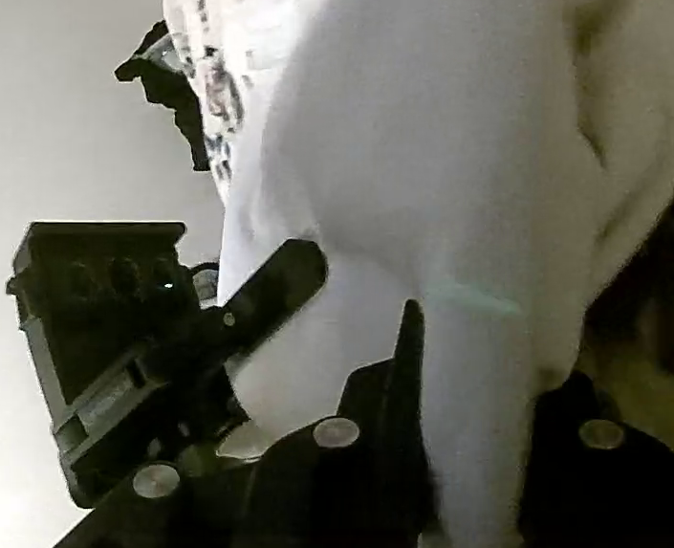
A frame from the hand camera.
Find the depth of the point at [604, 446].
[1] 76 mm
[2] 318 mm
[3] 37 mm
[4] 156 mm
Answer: [1]
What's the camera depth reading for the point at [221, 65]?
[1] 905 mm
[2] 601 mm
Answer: [2]
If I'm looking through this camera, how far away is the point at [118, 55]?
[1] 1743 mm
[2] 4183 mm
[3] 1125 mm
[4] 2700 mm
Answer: [1]
